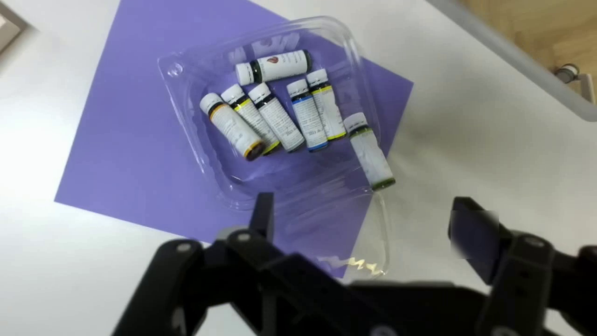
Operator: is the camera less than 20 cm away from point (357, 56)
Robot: no
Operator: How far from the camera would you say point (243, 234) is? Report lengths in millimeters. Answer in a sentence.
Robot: Looking through the camera, point (243, 234) is about 115 mm away.
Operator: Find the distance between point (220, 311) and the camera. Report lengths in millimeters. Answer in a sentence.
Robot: From the viewpoint of this photo, point (220, 311) is 396 mm away.
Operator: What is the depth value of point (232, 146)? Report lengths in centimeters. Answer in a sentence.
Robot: Point (232, 146) is at a depth of 37.5 cm.
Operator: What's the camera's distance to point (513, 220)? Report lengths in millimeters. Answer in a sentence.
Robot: Point (513, 220) sits 503 mm from the camera.
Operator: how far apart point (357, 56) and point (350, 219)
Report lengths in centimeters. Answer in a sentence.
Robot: The real-world distance between point (357, 56) and point (350, 219) is approximately 19.6 cm.
